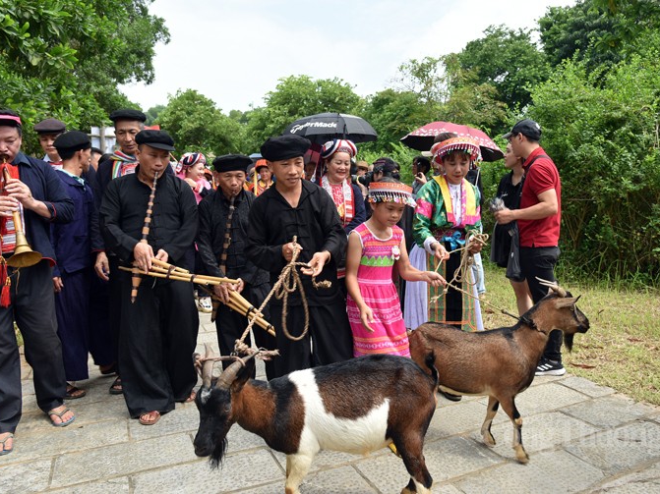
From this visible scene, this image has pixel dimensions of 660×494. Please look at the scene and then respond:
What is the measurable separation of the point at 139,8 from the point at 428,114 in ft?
50.8

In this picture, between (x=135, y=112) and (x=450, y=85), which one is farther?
(x=450, y=85)

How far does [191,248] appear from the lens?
14.3ft

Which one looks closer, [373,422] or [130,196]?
[373,422]

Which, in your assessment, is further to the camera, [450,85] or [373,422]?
[450,85]

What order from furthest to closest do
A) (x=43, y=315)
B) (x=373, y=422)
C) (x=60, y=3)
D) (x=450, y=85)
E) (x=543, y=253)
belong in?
1. (x=450, y=85)
2. (x=60, y=3)
3. (x=543, y=253)
4. (x=43, y=315)
5. (x=373, y=422)

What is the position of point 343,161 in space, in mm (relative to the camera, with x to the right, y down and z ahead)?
(127, -792, 4677)

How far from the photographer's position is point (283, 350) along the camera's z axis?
11.8ft

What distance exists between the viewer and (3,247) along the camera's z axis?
3.62 m

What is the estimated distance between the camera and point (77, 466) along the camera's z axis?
335 centimetres

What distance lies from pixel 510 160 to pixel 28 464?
4.88m

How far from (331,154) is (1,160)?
265 centimetres

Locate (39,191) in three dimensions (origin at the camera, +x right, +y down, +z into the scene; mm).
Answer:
(-2261, -437, 3913)

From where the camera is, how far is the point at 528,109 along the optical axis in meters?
9.51

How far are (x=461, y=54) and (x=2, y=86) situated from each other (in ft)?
109

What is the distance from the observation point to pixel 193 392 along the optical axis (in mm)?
4522

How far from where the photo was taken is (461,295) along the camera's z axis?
14.8 ft

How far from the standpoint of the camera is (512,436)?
353 centimetres

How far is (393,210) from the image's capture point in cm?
349

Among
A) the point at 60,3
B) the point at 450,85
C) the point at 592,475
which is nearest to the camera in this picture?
the point at 592,475

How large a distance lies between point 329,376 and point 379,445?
17.6 inches

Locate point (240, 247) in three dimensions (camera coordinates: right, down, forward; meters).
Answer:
(-0.80, 0.01, 4.50)

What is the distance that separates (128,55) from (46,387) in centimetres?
2124
